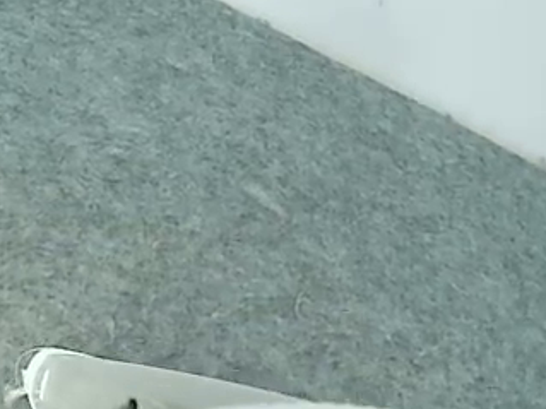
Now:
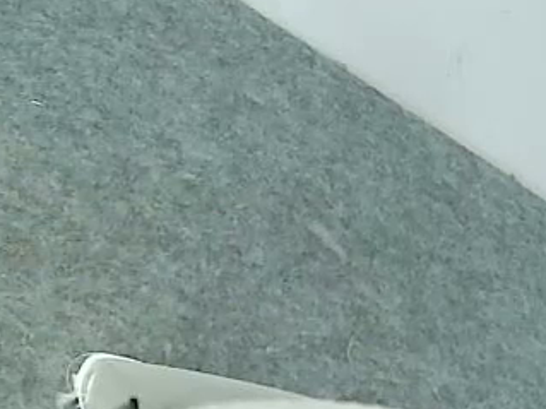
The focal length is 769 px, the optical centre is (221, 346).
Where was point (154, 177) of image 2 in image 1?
[82, 155]
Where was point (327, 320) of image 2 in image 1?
[273, 280]
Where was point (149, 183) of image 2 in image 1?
[77, 162]
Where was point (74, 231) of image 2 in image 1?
[3, 219]
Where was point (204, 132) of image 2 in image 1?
[129, 105]
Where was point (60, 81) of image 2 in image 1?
out of view
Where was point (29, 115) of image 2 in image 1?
out of view
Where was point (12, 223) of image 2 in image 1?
out of view
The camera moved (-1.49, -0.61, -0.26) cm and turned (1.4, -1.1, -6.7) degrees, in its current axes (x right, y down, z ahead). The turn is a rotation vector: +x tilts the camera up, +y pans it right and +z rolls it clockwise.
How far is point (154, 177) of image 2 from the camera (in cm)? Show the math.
Match in image 1: (82, 155)
Lens distortion: small
Without the rotation = (82, 155) rotated by (-1.4, 1.1, 6.7) degrees = (120, 161)
Parallax in x = 120 − 154 = -34 px
Pixels from centre = 120 − 221 = -101 px
Depth = (focal length × move right − pixels from centre × move ahead) ÷ parallax = (769 × (-1.49) − (-101) × (-0.26)) ÷ (-34) = (-1145.81 − 26.26) ÷ (-34) = -1172.07 ÷ (-34) = 34.5 cm
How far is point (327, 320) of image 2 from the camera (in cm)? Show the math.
Match in image 1: (273, 280)
Lens distortion: small
Without the rotation = (273, 280) rotated by (-1.4, 1.1, 6.7) degrees = (294, 306)
Parallax in x = 294 − 327 = -33 px
Pixels from centre = 294 − 221 = 73 px
Depth = (focal length × move right − pixels from centre × move ahead) ÷ parallax = (769 × (-1.49) − 73 × (-0.26)) ÷ (-33) = (-1145.81 − (-18.98)) ÷ (-33) = -1126.83 ÷ (-33) = 34.1 cm
